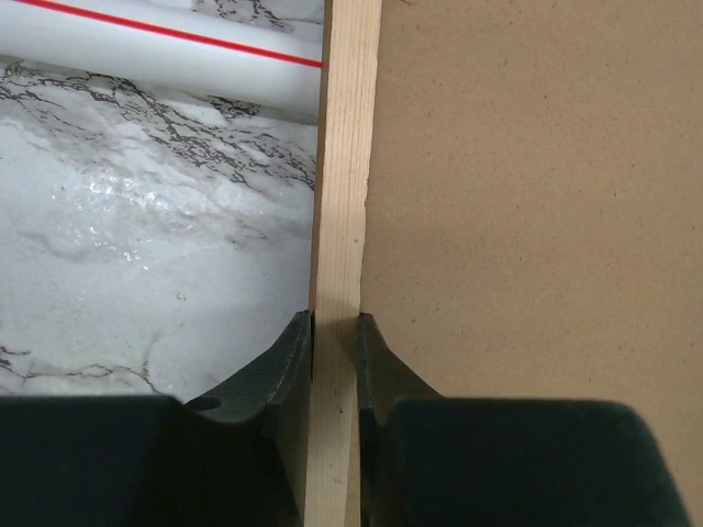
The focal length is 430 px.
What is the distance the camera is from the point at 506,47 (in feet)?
0.535

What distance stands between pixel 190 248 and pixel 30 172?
0.060 metres

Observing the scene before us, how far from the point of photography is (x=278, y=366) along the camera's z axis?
0.097 m

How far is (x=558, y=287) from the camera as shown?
6.88 inches

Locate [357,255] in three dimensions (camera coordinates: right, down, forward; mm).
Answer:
(1, -4, 138)

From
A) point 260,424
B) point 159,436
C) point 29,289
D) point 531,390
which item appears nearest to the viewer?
point 159,436

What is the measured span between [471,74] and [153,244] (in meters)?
0.137

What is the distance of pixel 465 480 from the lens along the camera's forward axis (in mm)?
31

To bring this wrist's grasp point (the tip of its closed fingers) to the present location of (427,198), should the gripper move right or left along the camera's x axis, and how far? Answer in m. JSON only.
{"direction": "right", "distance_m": 0.034}

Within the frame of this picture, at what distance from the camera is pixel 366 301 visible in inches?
6.38

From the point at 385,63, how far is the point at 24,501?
16.3cm

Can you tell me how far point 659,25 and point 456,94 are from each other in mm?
91

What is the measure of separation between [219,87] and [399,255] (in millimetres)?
88

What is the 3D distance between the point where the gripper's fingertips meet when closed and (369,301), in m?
0.019

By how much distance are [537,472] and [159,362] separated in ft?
0.534

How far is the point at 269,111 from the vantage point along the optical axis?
0.169 m

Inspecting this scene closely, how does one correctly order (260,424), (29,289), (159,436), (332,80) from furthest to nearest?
1. (29,289)
2. (332,80)
3. (260,424)
4. (159,436)

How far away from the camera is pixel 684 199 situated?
18.1 cm

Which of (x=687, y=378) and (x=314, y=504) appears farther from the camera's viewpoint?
(x=687, y=378)

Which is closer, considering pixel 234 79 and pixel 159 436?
pixel 159 436

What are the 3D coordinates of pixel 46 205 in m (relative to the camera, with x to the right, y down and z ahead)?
(-0.111, -0.023, 0.154)

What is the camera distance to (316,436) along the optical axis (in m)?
0.142

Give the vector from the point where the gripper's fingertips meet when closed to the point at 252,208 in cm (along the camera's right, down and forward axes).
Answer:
(-3.4, -4.3, 2.0)

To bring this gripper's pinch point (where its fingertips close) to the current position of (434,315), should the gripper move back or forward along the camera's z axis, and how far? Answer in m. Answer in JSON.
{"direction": "forward", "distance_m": 0.019}

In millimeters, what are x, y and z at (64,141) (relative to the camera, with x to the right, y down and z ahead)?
(-105, -46, 154)

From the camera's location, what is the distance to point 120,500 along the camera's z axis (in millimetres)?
31

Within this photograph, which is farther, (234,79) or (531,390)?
(531,390)
